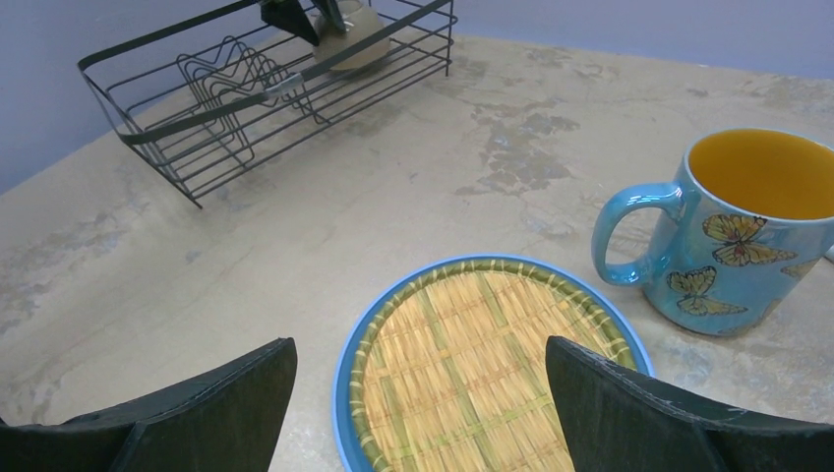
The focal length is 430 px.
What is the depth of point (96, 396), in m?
0.326
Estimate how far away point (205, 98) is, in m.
0.646
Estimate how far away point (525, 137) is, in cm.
47.7
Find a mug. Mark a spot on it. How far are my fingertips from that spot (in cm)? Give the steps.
Where the fingertips would meet: at (417, 346), depth ≈ 14.6 cm
Mug: at (743, 236), depth ≈ 22.8 cm
Ahead = object depth - fingertip depth = 22.8 - 14.6 = 8.2 cm
Right of the fingertips ≈ 17.5 cm
Down from the fingertips ≈ -3.9 cm
Straight-line distance = √(ahead² + right² + down²) = √(8.2² + 17.5² + (-3.9)²) = 19.7 cm
